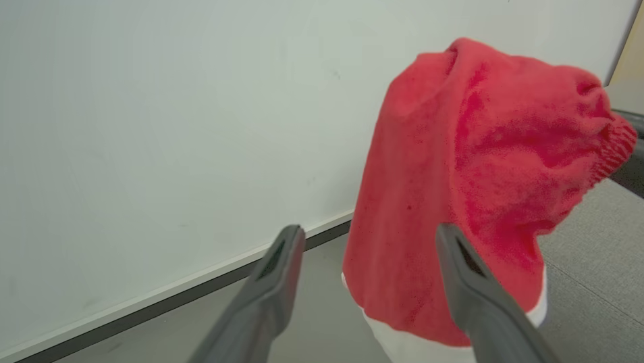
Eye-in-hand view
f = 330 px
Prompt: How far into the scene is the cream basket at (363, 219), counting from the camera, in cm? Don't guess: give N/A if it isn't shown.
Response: N/A

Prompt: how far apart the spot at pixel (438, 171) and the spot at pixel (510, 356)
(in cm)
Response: 7.4cm

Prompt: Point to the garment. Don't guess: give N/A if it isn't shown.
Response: (470, 173)

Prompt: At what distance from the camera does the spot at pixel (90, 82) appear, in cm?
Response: 52.1cm

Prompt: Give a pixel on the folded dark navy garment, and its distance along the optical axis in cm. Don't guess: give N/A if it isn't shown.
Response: N/A

